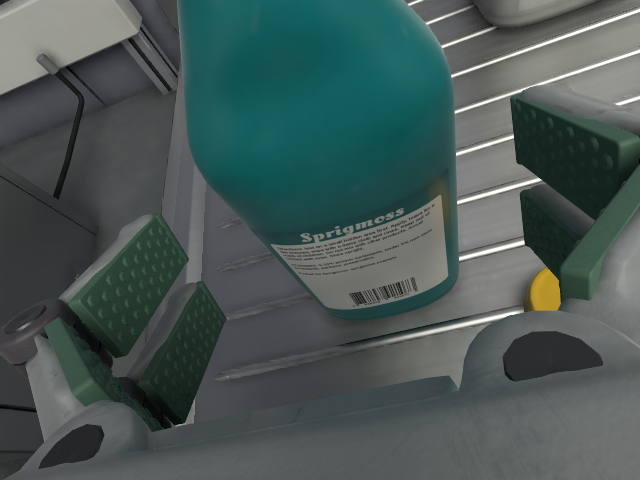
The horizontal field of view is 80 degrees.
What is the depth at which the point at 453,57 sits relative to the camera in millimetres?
362

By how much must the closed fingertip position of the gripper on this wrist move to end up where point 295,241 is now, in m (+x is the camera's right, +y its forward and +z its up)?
(-0.018, 0.035, -0.005)

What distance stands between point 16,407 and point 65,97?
489 mm

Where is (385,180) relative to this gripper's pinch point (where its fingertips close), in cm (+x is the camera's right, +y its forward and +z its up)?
(1.6, 0.7, 1.7)

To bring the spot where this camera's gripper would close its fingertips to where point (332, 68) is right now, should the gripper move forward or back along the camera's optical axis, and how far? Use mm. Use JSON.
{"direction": "back", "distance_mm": 24}

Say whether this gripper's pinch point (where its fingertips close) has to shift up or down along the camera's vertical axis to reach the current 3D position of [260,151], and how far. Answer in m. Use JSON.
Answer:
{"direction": "up", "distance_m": 0.024}

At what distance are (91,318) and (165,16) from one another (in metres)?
0.57

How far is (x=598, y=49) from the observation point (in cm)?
31.3

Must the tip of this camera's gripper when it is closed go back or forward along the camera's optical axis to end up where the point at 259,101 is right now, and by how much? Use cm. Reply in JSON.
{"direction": "back", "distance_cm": 1.8}

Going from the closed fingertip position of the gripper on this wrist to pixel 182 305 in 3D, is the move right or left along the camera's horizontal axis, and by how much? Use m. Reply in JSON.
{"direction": "left", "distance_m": 0.055}

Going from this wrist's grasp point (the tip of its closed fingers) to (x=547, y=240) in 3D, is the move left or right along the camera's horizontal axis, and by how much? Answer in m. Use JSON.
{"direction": "right", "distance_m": 0.057}

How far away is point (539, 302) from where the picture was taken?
213 mm

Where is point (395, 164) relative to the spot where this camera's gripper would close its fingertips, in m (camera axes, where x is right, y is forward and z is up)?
(0.018, 0.002, 0.021)

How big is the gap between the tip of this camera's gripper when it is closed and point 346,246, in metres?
0.04

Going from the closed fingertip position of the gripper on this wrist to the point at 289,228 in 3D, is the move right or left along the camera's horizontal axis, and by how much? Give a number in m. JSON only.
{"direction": "left", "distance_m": 0.020}

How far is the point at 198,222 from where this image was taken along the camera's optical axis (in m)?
0.36

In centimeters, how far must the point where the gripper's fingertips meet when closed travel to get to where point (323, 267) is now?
5.9

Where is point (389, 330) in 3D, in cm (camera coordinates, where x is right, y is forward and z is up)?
(4.7, 25.5, -6.1)

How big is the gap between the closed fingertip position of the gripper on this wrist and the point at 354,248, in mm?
43

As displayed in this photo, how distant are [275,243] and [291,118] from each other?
0.222 ft
